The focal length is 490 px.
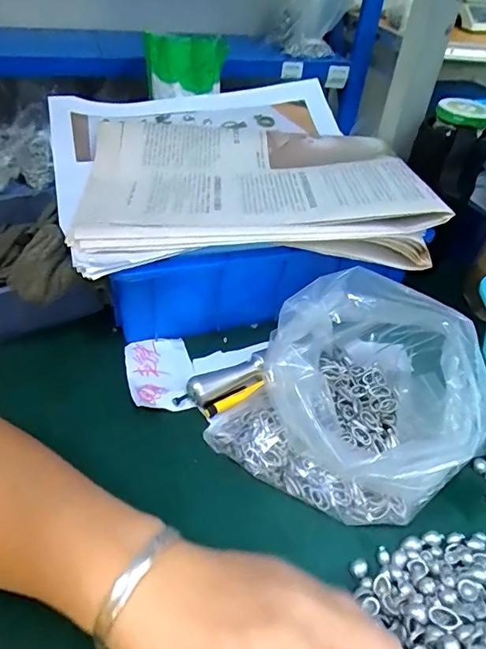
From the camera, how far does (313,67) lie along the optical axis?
167.0 centimetres

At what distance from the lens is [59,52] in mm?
1881

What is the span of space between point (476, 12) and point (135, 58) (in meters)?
1.21

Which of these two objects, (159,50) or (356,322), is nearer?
(356,322)

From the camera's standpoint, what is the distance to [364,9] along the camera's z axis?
5.155 ft

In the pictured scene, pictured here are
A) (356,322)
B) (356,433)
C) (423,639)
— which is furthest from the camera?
(356,322)

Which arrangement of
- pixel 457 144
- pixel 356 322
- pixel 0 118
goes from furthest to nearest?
pixel 0 118 > pixel 457 144 > pixel 356 322

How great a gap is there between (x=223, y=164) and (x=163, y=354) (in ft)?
0.60

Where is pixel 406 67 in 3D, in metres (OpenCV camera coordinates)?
(0.153, -0.240, 0.458)

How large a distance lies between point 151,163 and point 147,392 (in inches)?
8.20

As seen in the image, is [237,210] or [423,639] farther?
[237,210]

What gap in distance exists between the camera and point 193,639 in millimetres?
194

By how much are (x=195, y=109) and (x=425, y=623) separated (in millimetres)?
491

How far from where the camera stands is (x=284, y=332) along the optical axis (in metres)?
0.36

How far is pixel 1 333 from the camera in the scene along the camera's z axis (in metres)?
0.41

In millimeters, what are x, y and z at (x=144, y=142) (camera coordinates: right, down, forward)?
(-92, -171, 460)

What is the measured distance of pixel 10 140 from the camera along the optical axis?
2.06 m

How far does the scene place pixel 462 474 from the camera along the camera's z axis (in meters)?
0.36

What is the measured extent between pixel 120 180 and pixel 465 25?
186.2 cm

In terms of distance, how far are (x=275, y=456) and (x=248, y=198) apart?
0.20 m

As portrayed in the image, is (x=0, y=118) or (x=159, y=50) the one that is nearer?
(x=159, y=50)

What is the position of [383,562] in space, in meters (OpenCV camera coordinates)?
(0.086, 0.145, 0.300)

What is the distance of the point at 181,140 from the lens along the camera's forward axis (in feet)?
1.55
